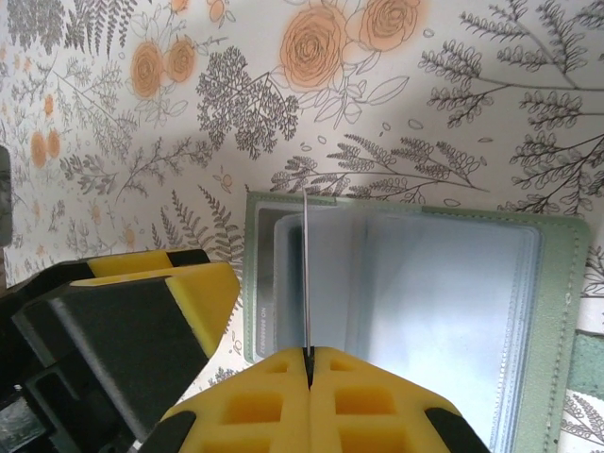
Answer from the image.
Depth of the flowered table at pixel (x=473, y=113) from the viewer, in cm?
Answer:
Its depth is about 14.5 centimetres.
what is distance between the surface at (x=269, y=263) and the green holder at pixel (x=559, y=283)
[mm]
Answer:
~136 millimetres
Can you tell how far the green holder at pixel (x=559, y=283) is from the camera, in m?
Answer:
Estimated at 0.133 metres.
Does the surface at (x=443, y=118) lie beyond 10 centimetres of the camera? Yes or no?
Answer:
Yes.
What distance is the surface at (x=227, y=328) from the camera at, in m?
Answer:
Maybe 0.241 metres.
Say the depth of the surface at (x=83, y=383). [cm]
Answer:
The surface at (x=83, y=383) sits about 12.1 centimetres away.
